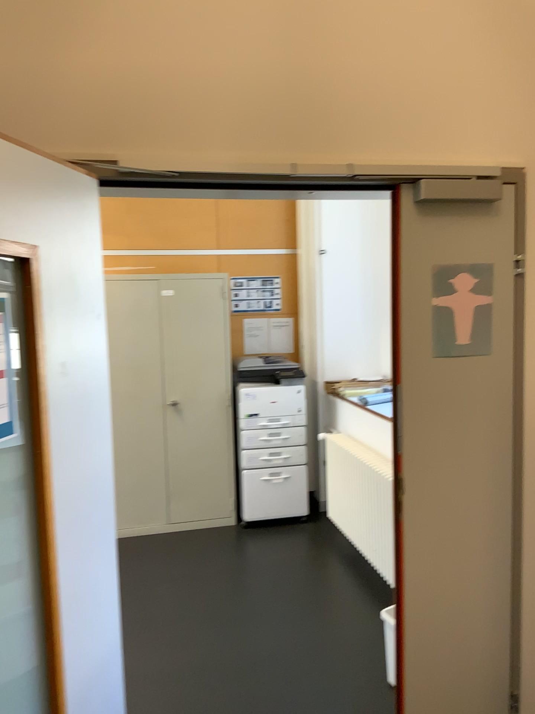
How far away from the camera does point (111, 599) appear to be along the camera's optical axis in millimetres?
1590

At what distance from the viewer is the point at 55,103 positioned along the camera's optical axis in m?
1.65

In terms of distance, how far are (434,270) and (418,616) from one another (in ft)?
3.76

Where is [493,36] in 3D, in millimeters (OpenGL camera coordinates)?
(722, 995, -1894)

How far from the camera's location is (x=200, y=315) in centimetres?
434

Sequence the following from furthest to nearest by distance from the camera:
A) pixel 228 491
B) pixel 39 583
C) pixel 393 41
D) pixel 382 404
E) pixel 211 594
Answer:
pixel 228 491
pixel 382 404
pixel 211 594
pixel 393 41
pixel 39 583

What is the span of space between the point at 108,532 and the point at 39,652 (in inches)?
12.7

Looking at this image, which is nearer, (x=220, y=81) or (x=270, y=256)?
(x=220, y=81)

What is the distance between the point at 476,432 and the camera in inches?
77.5

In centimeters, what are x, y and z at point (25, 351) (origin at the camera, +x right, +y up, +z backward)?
(-51, 0, -125)

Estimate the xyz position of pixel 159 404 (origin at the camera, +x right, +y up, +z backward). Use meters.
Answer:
(-0.78, -0.40, -4.33)

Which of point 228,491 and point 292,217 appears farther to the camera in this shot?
point 292,217

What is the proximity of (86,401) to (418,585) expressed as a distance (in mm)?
1262

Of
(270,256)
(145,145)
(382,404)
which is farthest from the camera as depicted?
(270,256)

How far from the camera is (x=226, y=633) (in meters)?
2.94

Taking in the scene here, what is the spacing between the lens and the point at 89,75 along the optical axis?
1.66 metres

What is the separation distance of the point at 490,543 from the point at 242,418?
2.50 m

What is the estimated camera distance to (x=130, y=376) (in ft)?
14.0

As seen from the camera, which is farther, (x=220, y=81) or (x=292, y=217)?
(x=292, y=217)

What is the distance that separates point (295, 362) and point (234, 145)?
3319mm

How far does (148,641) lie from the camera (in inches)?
112

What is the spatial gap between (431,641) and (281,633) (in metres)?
1.12

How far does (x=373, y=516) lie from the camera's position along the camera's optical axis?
138 inches
